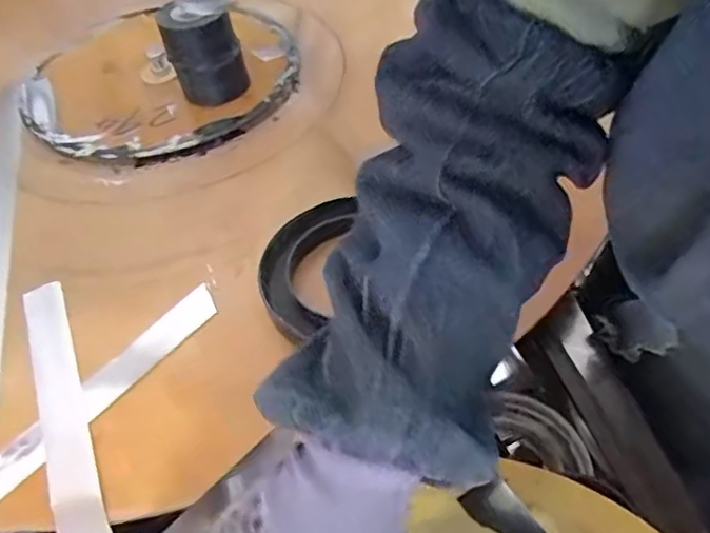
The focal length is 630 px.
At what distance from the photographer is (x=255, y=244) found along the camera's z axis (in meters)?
0.488

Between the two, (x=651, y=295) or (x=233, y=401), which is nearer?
(x=651, y=295)

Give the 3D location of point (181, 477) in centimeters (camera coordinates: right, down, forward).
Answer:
(-10.3, 12.6, 36.9)

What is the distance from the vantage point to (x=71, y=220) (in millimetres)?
535

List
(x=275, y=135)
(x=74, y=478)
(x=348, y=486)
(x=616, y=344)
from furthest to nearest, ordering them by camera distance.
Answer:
(x=275, y=135), (x=616, y=344), (x=74, y=478), (x=348, y=486)

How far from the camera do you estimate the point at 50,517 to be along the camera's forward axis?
1.210 ft

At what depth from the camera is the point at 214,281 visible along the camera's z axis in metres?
0.473

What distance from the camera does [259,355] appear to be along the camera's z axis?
0.425 m

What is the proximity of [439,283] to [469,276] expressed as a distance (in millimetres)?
15

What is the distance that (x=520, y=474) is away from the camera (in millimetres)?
361

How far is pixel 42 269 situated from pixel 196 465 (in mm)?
223

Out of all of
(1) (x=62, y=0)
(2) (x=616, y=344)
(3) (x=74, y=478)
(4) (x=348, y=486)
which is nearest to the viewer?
(4) (x=348, y=486)

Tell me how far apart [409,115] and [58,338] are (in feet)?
1.030

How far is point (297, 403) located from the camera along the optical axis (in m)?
0.248

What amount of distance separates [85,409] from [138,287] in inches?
4.17

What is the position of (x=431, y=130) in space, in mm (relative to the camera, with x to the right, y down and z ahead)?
(32, -57, 267)

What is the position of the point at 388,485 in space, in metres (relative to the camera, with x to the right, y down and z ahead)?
(0.013, 0.089, 0.250)

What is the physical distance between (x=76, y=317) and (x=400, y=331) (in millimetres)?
304

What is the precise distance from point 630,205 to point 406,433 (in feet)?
0.477

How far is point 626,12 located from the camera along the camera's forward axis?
226mm

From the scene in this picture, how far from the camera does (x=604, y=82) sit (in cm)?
26.3

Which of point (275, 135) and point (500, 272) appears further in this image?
point (275, 135)

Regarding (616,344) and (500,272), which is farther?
(616,344)
